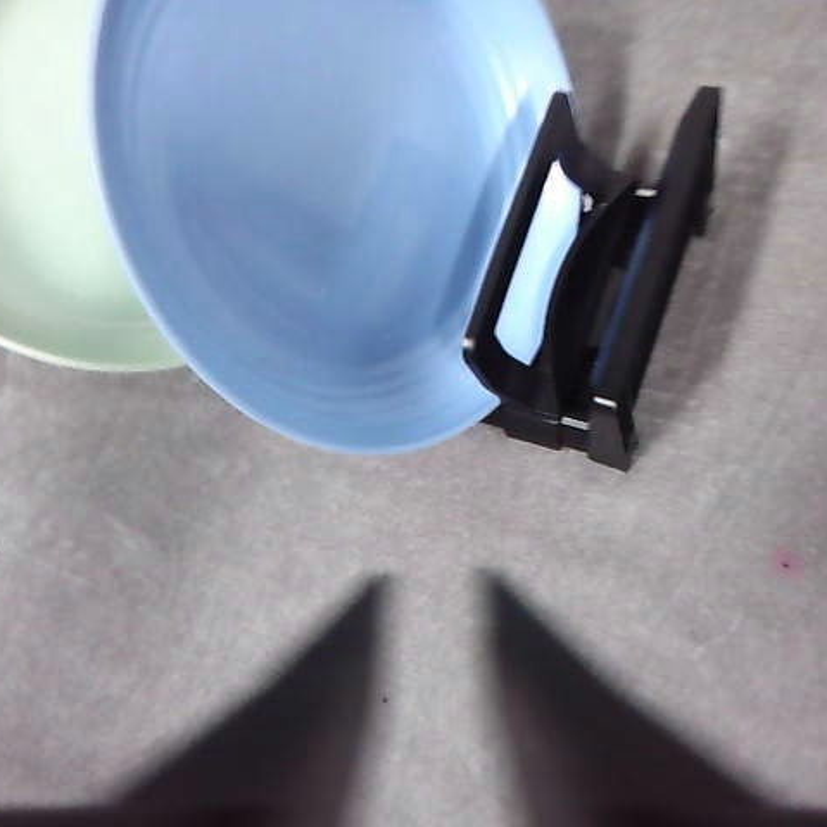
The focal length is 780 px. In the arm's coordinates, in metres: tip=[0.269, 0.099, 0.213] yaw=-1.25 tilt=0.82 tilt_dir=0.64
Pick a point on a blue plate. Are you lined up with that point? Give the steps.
Blue plate: at (316, 206)
Going straight down, the gripper lands at: (590, 677)
Error right in the picture ≈ -0.074 m
Error up in the picture ≈ 0.155 m
Picture right, in the arm's axes = (cos(yaw), sin(yaw)) = (cos(-1.25), sin(-1.25)) = (0.315, -0.949)
Picture up, in the arm's axes = (-sin(yaw), cos(yaw)) = (0.949, 0.315)
Move = error right × picture right + error up × picture up = -0.074 × (0.315, -0.949) + 0.155 × (0.949, 0.315) = (0.124, 0.119) m
Goal = tip + move = (0.269, 0.099) + (0.124, 0.119) = (0.393, 0.218) m
Distance to move = √(0.124² + 0.119²) = 0.172 m
Lined up (within 0.02 m)? 0.172 ≥ 0.02, so no
